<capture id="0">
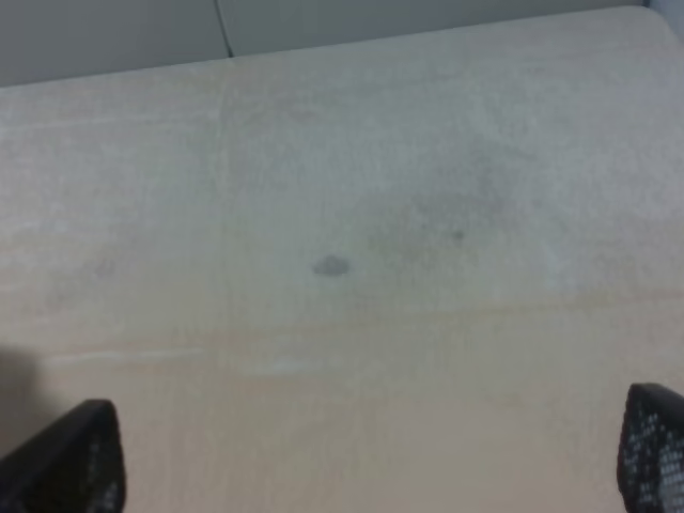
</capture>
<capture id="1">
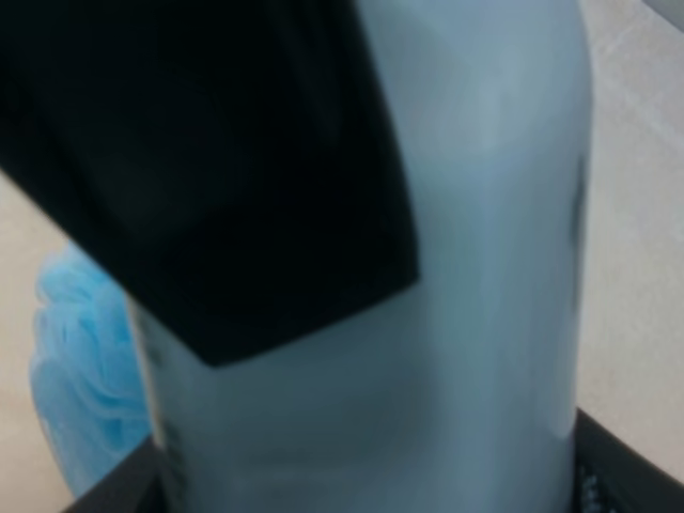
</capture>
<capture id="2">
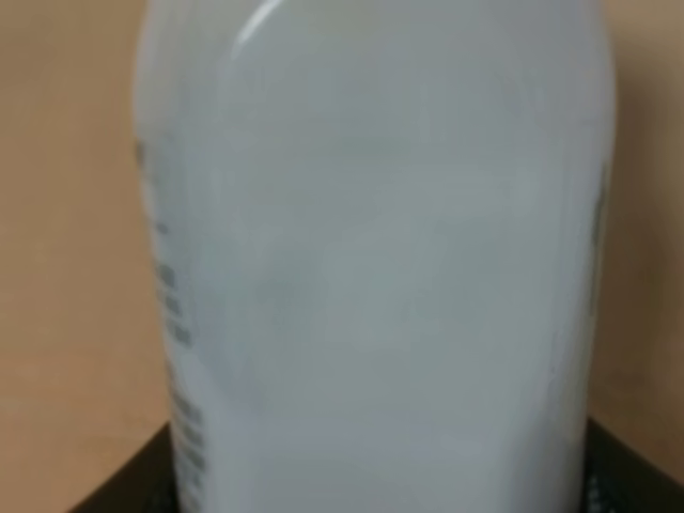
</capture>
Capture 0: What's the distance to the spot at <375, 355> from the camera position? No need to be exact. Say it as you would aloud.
Forty-one centimetres.
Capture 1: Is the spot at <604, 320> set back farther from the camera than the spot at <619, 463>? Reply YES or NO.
YES.
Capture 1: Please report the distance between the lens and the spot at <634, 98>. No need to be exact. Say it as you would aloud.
Forty-three centimetres.
